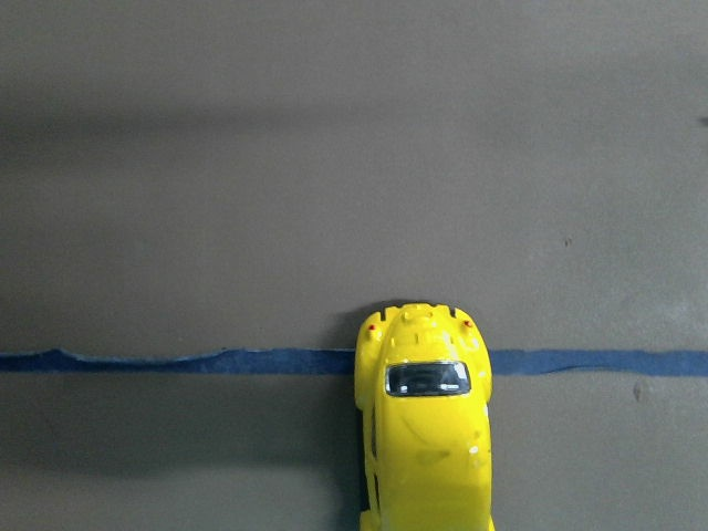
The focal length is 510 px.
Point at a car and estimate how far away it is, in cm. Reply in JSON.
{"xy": [422, 356], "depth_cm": 16.0}
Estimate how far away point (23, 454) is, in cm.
19.3
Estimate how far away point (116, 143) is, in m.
0.189
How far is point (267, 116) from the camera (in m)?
0.189
